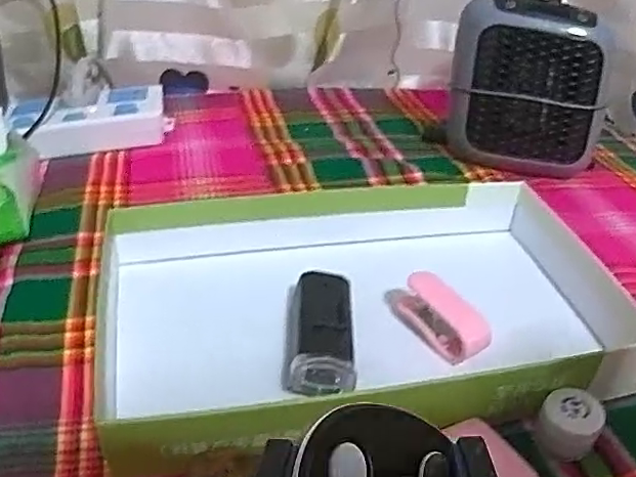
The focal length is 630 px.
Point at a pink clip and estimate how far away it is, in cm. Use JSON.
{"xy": [426, 305], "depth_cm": 30.8}
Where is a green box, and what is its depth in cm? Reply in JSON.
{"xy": [194, 277], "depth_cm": 32.2}
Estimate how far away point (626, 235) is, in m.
0.413
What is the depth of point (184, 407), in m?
0.252
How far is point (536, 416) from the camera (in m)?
0.268
